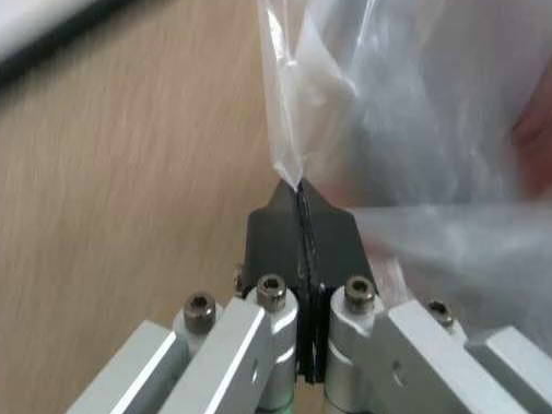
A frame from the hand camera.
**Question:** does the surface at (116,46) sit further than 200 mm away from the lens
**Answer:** yes

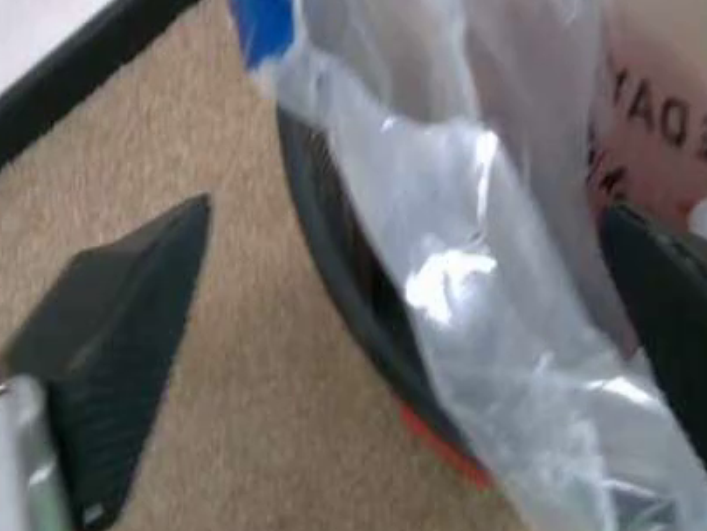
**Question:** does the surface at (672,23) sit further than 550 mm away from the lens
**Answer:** no

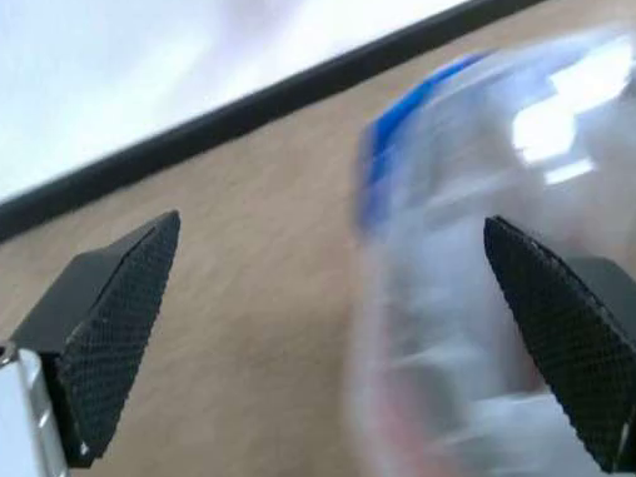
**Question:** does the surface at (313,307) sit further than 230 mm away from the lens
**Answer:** yes

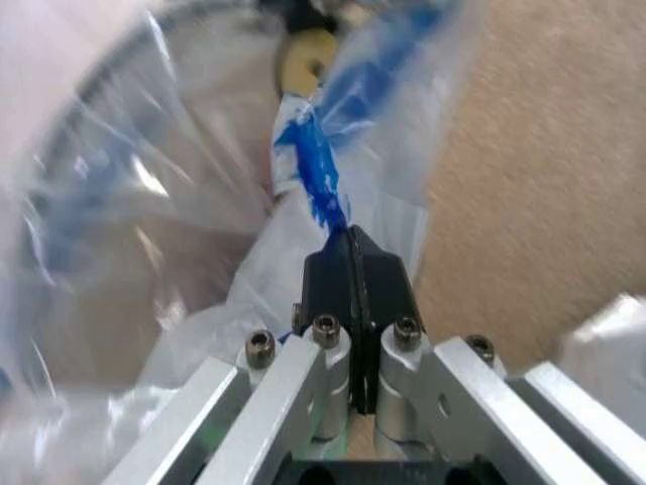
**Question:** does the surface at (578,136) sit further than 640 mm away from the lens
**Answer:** no

